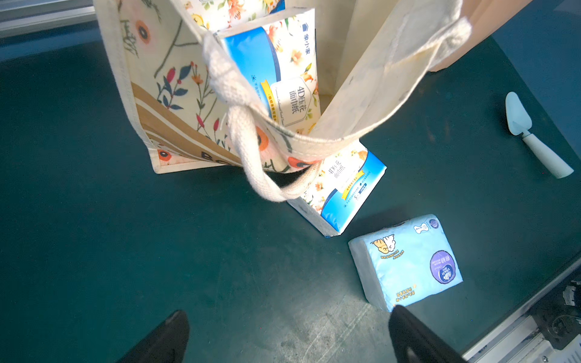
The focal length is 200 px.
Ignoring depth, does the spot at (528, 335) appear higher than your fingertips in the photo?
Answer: no
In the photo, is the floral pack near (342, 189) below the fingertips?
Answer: no
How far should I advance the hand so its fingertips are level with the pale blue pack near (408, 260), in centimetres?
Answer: roughly 15.4 centimetres
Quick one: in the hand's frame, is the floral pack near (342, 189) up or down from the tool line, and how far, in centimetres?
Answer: 3.9 centimetres down
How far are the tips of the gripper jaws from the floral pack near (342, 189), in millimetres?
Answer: roughly 212 millimetres
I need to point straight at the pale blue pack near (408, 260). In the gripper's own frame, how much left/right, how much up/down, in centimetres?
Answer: 17.3 centimetres to the right; 12.6 centimetres down
